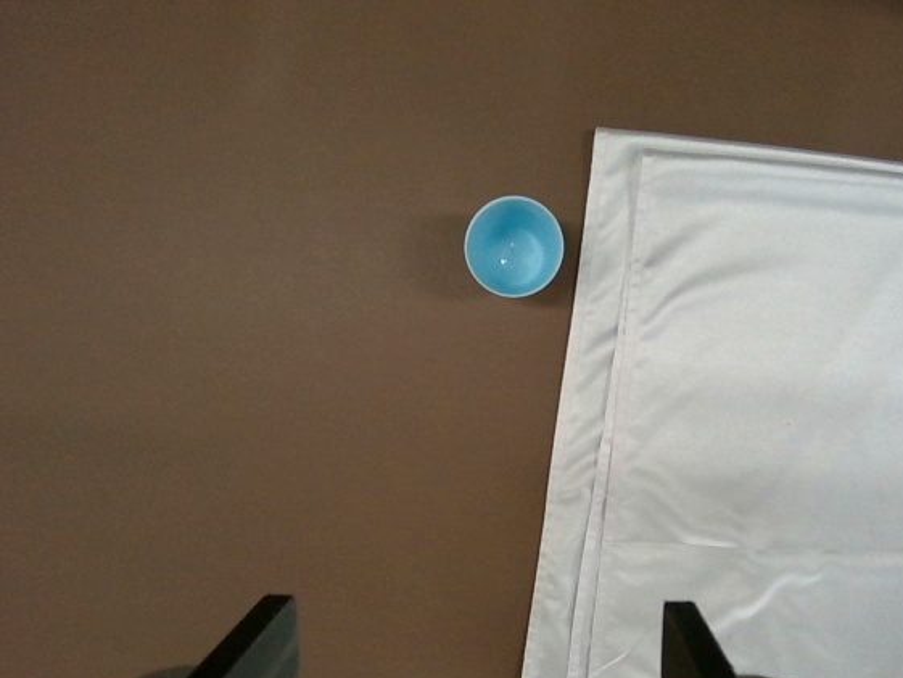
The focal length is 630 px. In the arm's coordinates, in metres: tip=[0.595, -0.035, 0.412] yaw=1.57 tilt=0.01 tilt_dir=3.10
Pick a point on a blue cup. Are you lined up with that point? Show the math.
Blue cup: pixel (512, 248)
Spot straight below the gripper: (509, 424)
Offset right in the picture ≈ 0.007 m
Offset up in the picture ≈ 0.159 m
Picture right, in the arm's axes = (cos(yaw), sin(yaw)) = (cos(1.57), sin(1.57)) = (0.001, 1.000)
Picture up, in the arm's axes = (-sin(yaw), cos(yaw)) = (-1.000, 0.001)
Move = offset right × picture right + offset up × picture up = 0.007 × (0.001, 1.000) + 0.159 × (-1.000, 0.001) = (-0.159, 0.007) m
New position = tip + move = (0.595, -0.035) + (-0.159, 0.007) = (0.436, -0.028) m
Length of the move = √((-0.159)² + 0.007²) = 0.159 m
Lined up (within 0.02 m)? 0.159 ≥ 0.02, so no
